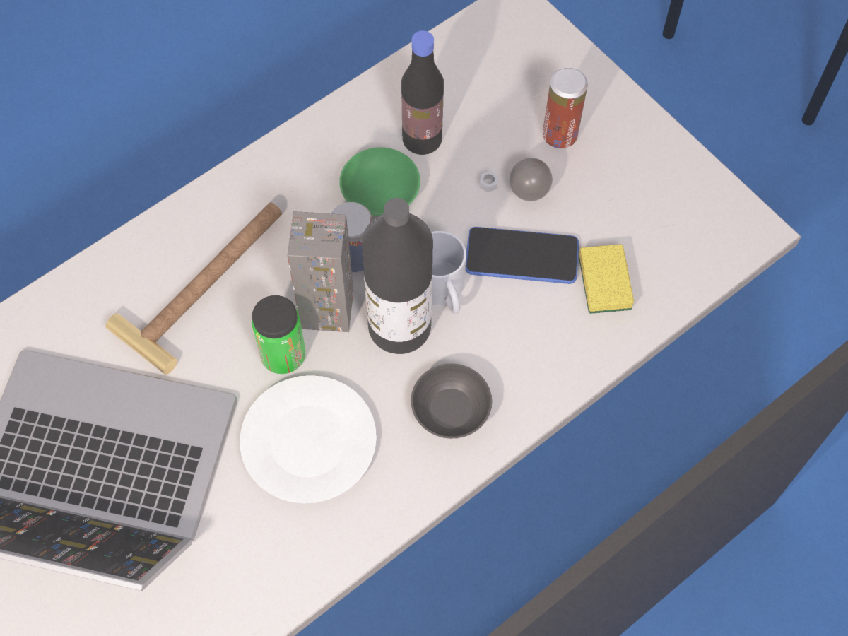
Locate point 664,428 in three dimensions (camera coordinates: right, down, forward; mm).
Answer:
(478, 220, 2530)

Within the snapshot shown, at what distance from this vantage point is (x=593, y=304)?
1.765 metres

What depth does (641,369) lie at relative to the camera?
8.490ft

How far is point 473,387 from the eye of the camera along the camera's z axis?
5.645 ft

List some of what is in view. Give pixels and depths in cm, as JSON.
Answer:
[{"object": "laptop", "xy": [104, 468], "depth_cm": 166.8}, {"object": "ball", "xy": [531, 179], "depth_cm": 181.7}]

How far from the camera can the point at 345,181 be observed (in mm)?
1861

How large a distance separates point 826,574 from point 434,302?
42.93 inches

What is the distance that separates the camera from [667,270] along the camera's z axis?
1.818 meters

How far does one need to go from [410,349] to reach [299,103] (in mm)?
1272

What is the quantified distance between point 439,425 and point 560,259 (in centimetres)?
30.7

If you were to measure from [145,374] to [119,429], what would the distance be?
90 millimetres

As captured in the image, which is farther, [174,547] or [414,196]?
[414,196]

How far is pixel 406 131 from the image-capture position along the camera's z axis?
1.867 metres

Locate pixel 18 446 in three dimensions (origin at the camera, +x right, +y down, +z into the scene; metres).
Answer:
(-0.534, 0.169, 1.680)

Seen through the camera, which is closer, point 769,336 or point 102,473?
point 102,473

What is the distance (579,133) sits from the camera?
192.2cm

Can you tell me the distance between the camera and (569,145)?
6.238 ft

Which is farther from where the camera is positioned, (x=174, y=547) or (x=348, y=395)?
(x=348, y=395)
